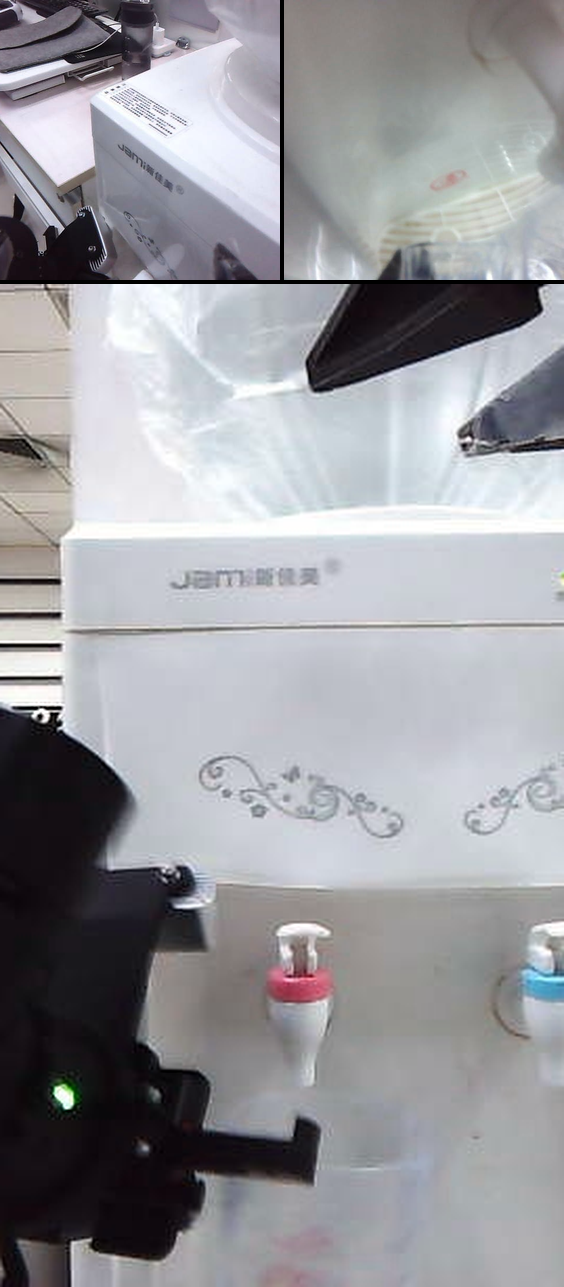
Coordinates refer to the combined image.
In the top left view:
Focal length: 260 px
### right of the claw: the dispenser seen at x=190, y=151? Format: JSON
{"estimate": true}

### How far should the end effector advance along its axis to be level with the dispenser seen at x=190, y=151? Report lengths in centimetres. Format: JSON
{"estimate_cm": 8.1}

